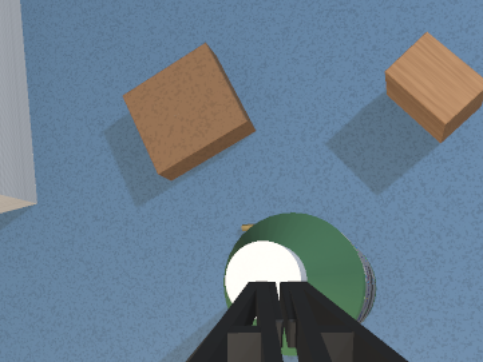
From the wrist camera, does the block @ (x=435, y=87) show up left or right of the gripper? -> right
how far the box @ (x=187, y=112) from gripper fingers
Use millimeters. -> Around 282 mm, I'd say.
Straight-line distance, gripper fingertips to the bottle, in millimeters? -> Something like 99 mm.
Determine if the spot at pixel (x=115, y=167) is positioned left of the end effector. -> yes
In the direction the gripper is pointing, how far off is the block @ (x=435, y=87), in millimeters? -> That'd be 210 mm.
